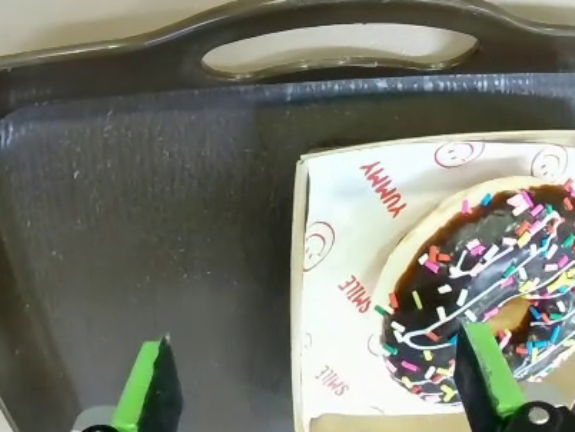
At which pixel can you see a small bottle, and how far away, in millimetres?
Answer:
This image doesn't seem to have a small bottle in it.
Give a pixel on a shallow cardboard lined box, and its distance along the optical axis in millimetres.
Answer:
(x=343, y=263), 177 millimeters
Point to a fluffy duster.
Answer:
This image doesn't seem to have a fluffy duster in it.
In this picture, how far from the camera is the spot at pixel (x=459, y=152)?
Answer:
It's about 152 millimeters away.
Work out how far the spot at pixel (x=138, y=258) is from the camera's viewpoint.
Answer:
Roughly 186 millimeters.
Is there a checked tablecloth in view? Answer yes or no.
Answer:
no
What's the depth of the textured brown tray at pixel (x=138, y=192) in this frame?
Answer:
Looks like 174 millimeters.
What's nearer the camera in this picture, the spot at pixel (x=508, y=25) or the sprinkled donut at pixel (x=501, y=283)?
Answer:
The spot at pixel (x=508, y=25).
